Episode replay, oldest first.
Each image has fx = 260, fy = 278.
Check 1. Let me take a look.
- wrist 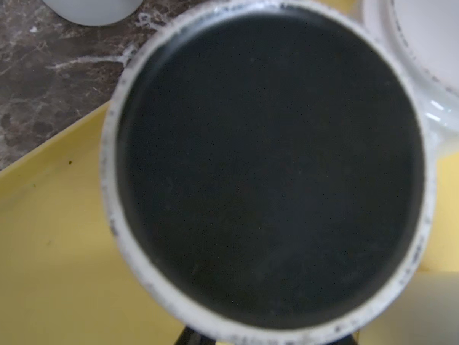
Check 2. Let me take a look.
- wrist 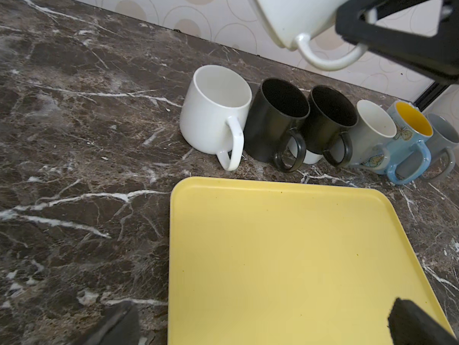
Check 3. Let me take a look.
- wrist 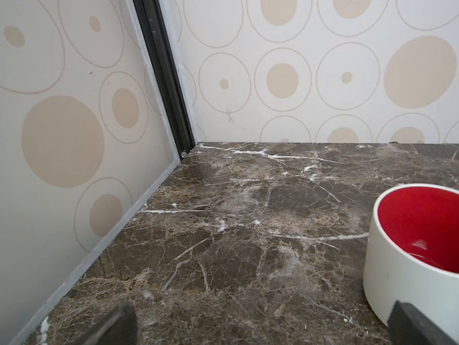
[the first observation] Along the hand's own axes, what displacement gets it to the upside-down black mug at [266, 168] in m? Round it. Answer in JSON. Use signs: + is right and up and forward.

{"right_m": 0.00, "up_m": 0.06, "forward_m": -0.01}

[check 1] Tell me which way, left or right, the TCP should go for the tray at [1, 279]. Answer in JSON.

{"result": "left"}

